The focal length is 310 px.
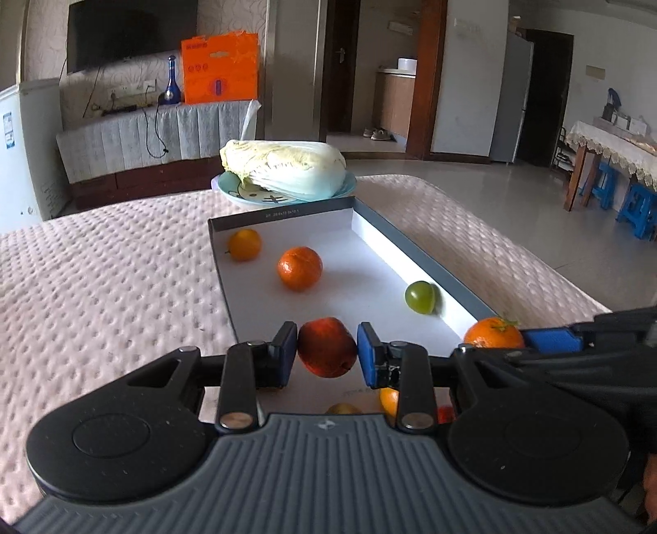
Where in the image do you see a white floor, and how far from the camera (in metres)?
[490, 194], 2.058 metres

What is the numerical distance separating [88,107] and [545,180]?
4257mm

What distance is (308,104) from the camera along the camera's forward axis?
1.948 meters

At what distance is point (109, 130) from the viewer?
125.0 cm

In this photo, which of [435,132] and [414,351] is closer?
[414,351]

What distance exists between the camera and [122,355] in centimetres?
19.5

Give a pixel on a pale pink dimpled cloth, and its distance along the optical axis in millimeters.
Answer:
[115,263], 293 millimeters

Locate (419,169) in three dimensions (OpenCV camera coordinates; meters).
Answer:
(0.745, -0.724, 2.363)

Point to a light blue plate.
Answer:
(230, 191)

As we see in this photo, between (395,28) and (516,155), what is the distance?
2.138m

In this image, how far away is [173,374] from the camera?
76 millimetres

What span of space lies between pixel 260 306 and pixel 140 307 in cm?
11.6

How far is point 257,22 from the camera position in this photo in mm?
1530

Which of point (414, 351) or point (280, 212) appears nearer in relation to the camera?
point (414, 351)

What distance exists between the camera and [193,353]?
91mm

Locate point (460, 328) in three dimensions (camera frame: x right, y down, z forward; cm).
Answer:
(11.0, 5.9, 23.3)

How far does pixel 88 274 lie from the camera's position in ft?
0.889

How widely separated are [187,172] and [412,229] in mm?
1527

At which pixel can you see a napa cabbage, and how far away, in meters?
[287,168], 0.396 meters

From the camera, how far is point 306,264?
263 mm

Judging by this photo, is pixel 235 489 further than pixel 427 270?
No
